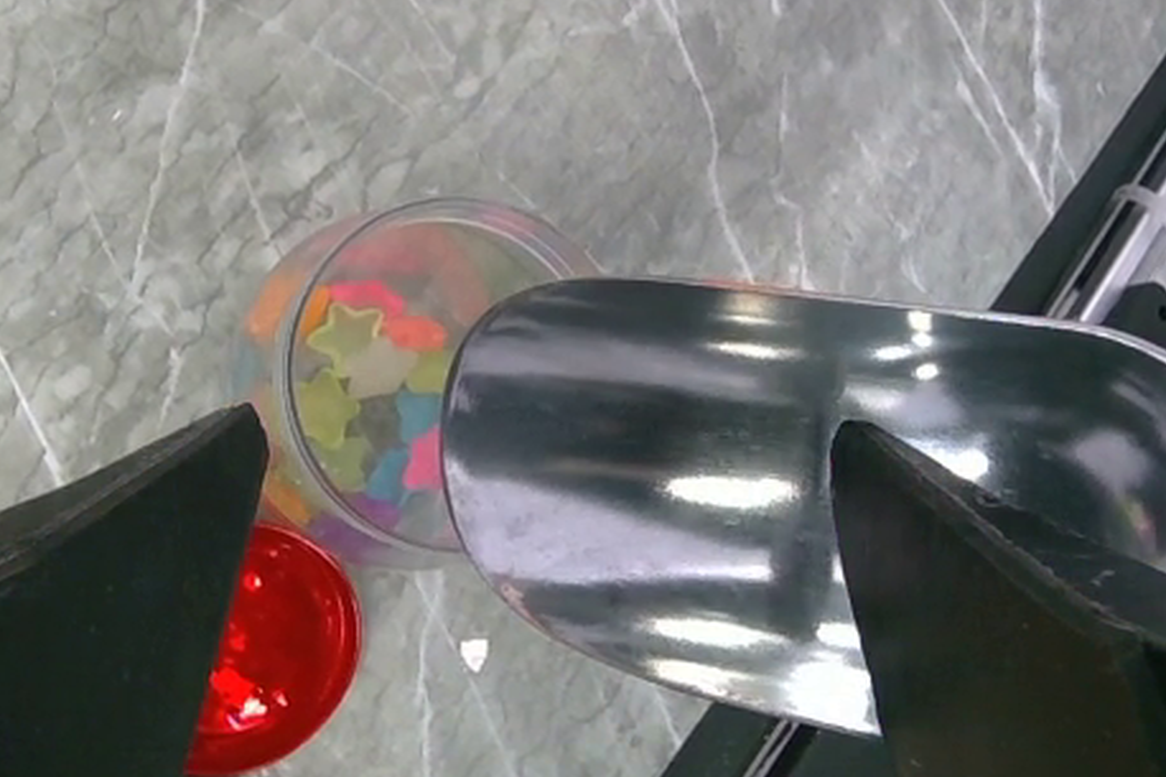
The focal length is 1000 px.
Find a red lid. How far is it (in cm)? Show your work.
Position in the image: (288, 658)
Opposite edges: (254, 768), (319, 548)
Span in pixels = √((319 - 254)² + (768 - 548)²) = 229 px
Actual span ≈ 5.7 cm
Depth = focal length · actual span / span in pixels = 1000 · 5.7 / 229 = 24.9 cm
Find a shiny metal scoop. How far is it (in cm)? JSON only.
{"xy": [640, 429], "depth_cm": 15.0}
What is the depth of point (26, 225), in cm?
26.1
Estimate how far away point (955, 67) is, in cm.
39.4
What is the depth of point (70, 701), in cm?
9.5
